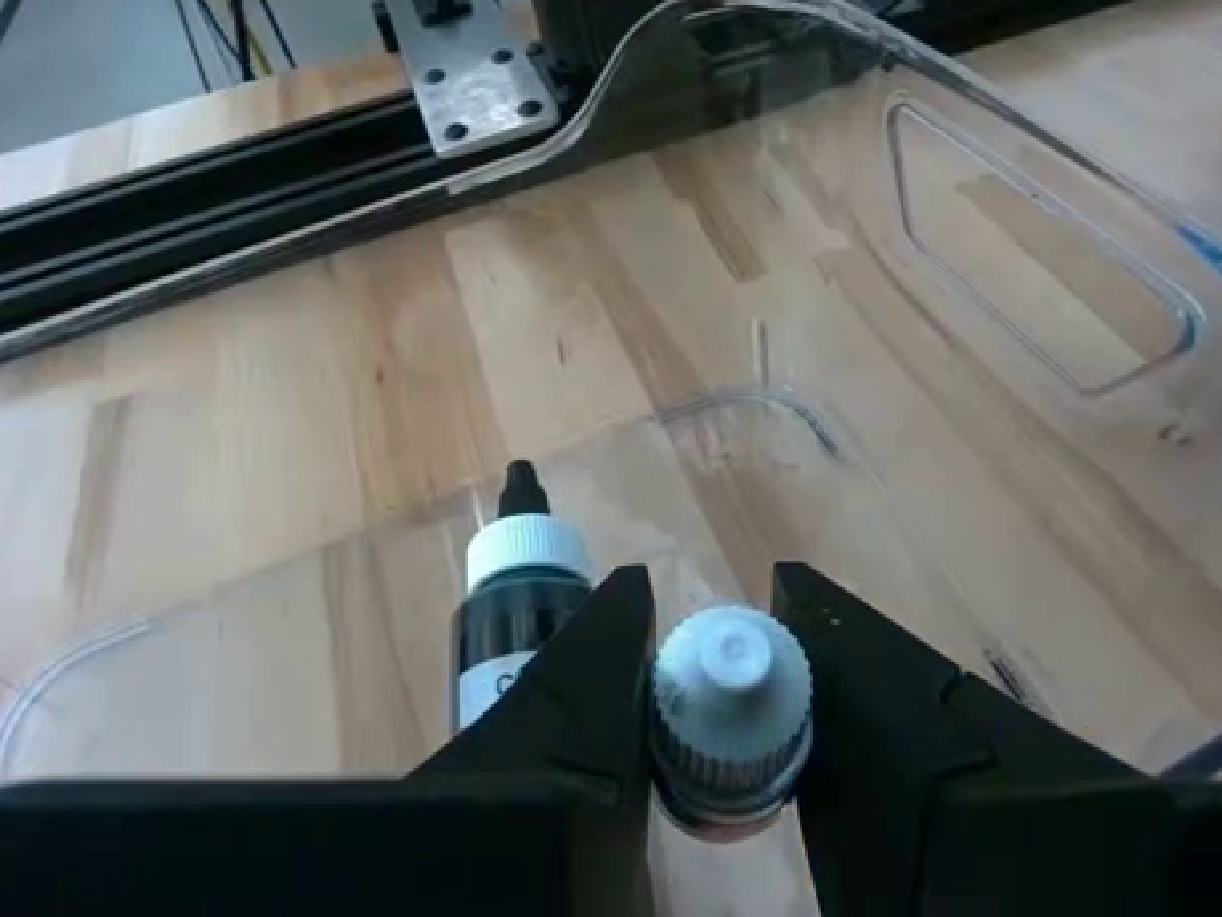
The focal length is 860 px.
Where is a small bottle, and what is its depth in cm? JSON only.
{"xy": [529, 562], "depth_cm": 18.2}
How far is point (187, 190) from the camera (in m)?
0.36
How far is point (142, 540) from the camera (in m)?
0.25
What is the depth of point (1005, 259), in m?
0.27
